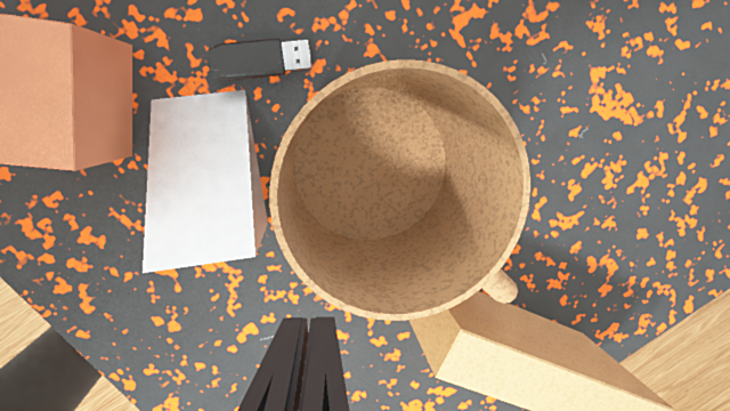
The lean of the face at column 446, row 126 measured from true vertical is 2 deg.
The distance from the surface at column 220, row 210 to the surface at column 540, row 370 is 144 mm.
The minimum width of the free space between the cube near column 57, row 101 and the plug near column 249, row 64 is 33 mm.
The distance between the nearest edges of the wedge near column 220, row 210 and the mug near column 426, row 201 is 14 mm.
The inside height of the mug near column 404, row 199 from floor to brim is 74 mm.
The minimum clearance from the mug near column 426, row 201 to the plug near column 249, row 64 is 14 mm.
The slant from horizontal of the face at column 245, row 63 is 0 deg.
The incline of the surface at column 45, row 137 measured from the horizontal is 0 deg.
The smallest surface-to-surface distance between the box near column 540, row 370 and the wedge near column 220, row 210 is 82 mm.
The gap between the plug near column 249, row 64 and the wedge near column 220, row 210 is 5 mm.
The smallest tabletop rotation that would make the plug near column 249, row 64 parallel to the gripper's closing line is 5 deg.
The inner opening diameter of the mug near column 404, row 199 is 76 mm.
